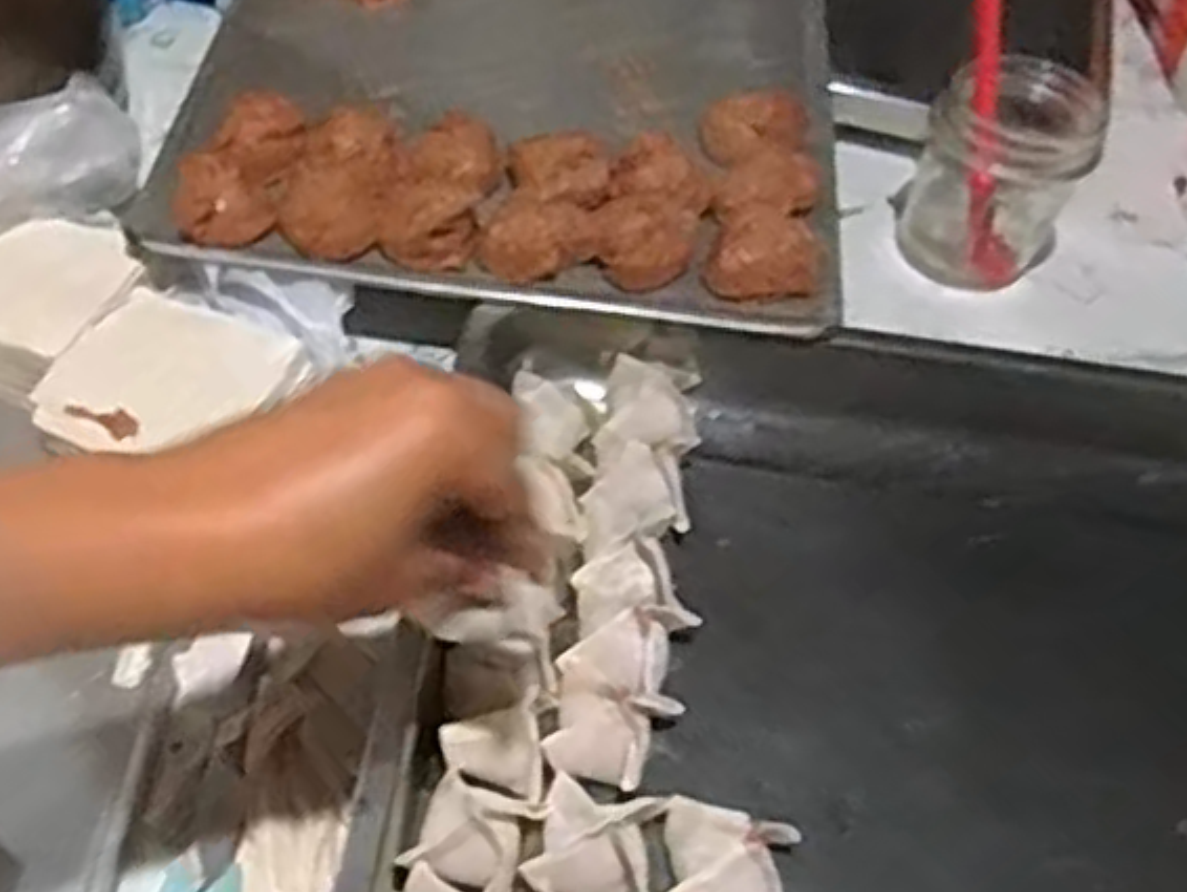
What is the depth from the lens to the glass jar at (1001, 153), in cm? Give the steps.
Edges: (1053, 62), (941, 285)
Real size parallel to the image plane ≈ 12.7 cm
Size in the image = √((1053 − 941)² + (285 − 62)²) = 250 px
Focal length ≈ 1270 px
Depth = focal length × real size ÷ size in the image = 1270 × 12.7 ÷ 250 = 64.5 cm
